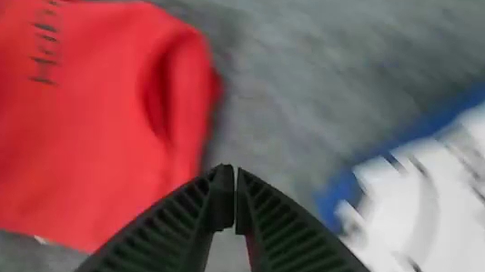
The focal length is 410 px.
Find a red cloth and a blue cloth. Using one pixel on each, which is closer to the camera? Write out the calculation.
Red cloth: pixel (87, 96), depth: about 27.2 cm
Blue cloth: pixel (342, 187), depth: about 23.9 cm
Depths: 23.9 < 27.2
Answer: blue cloth
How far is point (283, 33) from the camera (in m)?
0.279
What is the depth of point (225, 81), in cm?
27.7
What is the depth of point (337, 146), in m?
0.279
